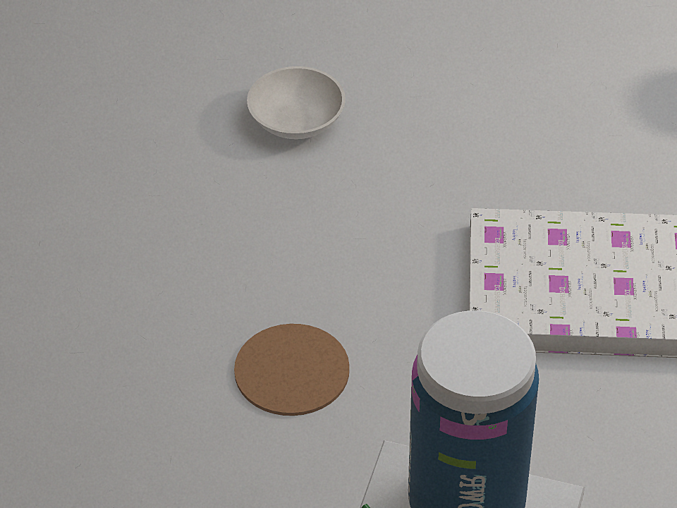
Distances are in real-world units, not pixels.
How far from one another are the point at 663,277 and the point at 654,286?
0.046ft

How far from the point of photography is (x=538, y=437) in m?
1.579

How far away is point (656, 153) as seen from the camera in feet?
5.899

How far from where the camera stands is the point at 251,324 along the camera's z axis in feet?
5.455

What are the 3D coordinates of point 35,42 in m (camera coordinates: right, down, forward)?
(-0.293, -0.204, 1.908)

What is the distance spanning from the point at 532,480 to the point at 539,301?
42.8 cm

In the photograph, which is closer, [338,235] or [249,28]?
[338,235]

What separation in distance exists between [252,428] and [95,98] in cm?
42.2

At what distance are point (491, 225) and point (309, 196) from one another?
0.558ft

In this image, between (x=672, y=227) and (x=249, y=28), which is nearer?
(x=672, y=227)

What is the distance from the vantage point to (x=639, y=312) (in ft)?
5.369

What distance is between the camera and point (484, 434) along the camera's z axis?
111.6 cm

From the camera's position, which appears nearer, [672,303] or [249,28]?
[672,303]

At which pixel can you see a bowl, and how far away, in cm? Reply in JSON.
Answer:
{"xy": [296, 101], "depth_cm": 184.2}

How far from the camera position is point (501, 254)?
5.520ft

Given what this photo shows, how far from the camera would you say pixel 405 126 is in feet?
5.986

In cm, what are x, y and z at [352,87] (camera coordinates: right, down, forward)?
(1.3, -15.7, 186.2)

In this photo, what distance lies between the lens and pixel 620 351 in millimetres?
1635
